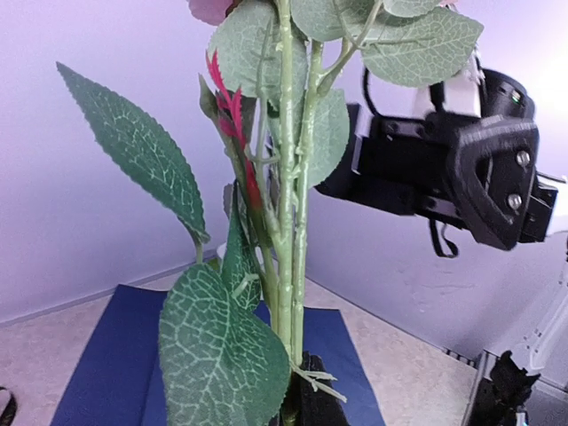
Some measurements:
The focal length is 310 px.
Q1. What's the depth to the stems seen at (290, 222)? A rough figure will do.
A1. 0.08 m.

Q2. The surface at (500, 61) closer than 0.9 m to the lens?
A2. Yes.

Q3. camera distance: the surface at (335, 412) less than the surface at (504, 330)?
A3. Yes.

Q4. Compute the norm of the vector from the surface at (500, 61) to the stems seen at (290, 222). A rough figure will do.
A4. 0.68 m.

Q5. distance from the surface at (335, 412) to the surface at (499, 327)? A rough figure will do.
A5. 0.77 m.

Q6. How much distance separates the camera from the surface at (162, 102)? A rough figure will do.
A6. 0.59 m.

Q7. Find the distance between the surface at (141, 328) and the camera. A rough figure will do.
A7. 0.53 m.

